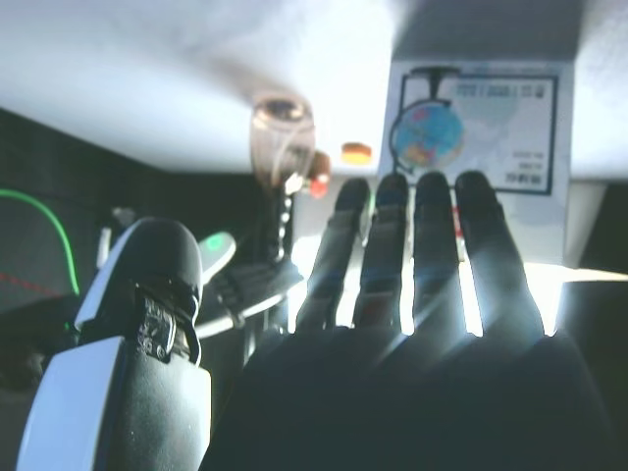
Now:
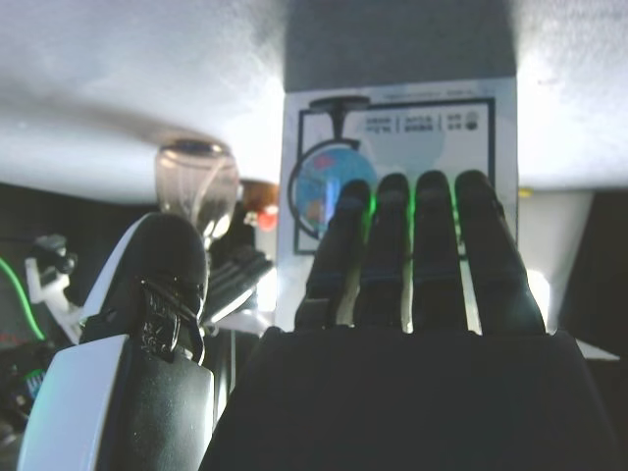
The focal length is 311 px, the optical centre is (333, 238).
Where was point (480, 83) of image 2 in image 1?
[547, 64]
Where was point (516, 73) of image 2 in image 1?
[576, 58]
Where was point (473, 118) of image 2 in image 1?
[541, 89]
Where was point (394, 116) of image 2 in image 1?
[480, 83]
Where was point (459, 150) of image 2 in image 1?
[528, 113]
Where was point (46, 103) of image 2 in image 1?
[186, 53]
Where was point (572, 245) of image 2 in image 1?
[585, 231]
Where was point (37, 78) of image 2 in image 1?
[198, 28]
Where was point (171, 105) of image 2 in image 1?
[291, 64]
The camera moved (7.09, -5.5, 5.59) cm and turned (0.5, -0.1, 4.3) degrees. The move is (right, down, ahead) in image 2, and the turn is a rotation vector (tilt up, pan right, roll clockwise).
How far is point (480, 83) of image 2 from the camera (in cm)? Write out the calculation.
In image 1: (547, 64)
Lens distortion: too large to triangulate
Depth ≈ 17.8 cm
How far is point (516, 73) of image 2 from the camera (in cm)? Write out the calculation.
In image 1: (576, 58)
Lens distortion: too large to triangulate
Depth ≈ 17.2 cm
